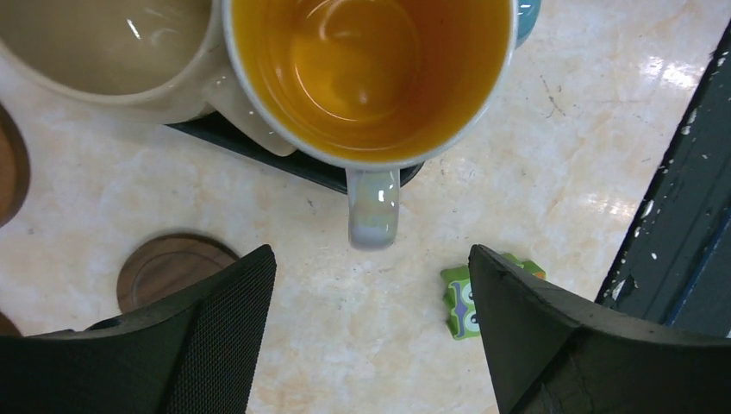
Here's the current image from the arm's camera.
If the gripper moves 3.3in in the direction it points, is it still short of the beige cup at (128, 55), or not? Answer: yep
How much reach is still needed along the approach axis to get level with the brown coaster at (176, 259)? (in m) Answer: approx. 0.048m
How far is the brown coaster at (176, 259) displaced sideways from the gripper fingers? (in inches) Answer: left by 5.0in
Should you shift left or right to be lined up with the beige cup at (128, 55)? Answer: left
